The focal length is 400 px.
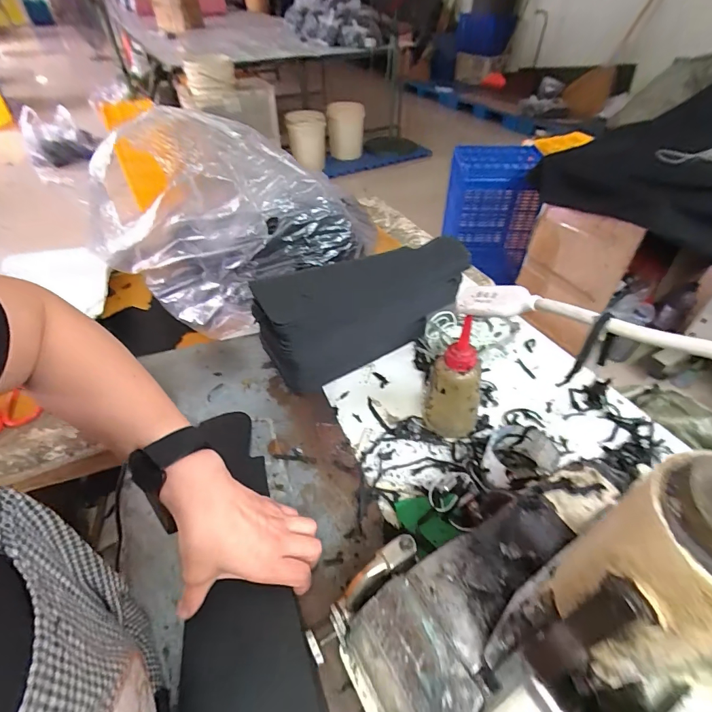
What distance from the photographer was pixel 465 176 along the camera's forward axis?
1773mm

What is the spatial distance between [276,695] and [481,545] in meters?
0.20

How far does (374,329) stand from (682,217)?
1.35m

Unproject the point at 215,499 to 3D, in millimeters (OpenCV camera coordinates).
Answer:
(-111, 113, 312)

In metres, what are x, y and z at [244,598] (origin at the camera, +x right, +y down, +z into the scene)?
(-0.095, 0.207, 0.338)

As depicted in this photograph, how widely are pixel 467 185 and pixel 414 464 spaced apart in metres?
1.67

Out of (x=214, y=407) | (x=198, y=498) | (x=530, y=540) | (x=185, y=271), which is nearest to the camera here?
(x=530, y=540)

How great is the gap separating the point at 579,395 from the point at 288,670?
1.504 ft

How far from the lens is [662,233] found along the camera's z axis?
4.468 ft

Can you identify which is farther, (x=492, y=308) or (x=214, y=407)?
(x=214, y=407)

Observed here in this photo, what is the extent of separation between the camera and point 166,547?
0.40 m

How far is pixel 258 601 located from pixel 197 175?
0.51m

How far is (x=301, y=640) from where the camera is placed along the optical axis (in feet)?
1.04

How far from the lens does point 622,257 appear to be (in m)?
1.37

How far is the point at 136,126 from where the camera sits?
47.1cm

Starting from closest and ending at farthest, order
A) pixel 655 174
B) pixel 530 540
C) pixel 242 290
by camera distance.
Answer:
pixel 530 540 → pixel 242 290 → pixel 655 174

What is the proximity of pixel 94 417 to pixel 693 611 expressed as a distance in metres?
0.36

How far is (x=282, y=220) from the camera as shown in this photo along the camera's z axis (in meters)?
0.53

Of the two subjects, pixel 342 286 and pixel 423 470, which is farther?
pixel 342 286

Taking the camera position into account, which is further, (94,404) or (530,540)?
(94,404)

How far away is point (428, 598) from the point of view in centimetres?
24.7

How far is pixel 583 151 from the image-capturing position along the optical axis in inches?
54.37

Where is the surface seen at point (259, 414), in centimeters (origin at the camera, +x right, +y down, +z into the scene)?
(-12.3, 7.4, 50.7)
